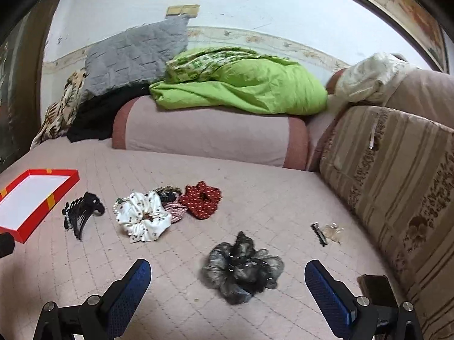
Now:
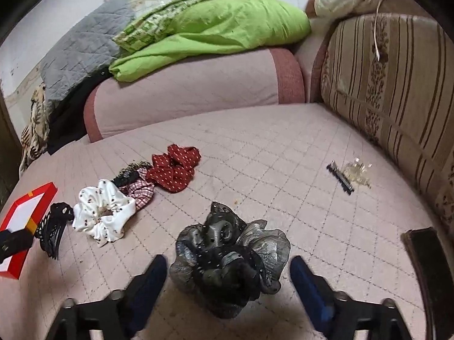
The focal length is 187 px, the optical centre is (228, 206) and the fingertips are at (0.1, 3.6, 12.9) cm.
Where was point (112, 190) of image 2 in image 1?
[158, 202]
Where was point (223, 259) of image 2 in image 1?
[246, 264]
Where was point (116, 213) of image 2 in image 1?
[158, 221]
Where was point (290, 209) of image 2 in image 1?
[282, 248]
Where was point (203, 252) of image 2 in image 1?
[235, 258]
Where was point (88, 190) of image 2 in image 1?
[140, 195]
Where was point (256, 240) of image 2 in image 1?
[265, 258]
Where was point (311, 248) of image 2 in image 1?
[293, 274]
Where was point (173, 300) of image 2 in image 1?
[198, 291]
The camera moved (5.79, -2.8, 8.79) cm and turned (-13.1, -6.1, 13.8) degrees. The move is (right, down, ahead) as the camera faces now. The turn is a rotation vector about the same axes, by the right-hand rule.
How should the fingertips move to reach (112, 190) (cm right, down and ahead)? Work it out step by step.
Same point in image 1: (158, 202)
Lens distortion: too large to triangulate
Depth ≈ 19.7 cm
Right of the camera ≈ -14.3 cm
Down from the camera ≈ -1.9 cm
From the fingertips = (right, down, depth) - fingertips = (-14.3, -1.9, 19.7) - (0.1, 3.6, 12.9) = (-14.4, -5.5, 6.8) cm
Would the fingertips close on that exact spot? no
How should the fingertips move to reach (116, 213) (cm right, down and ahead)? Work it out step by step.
Same point in image 1: (158, 221)
Lens distortion: too large to triangulate
Depth ≈ 19.2 cm
Right of the camera ≈ -13.3 cm
Down from the camera ≈ 0.9 cm
From the fingertips = (right, down, depth) - fingertips = (-13.3, 0.9, 19.2) - (0.1, 3.6, 12.9) = (-13.4, -2.7, 6.3) cm
Would the fingertips close on that exact spot? no
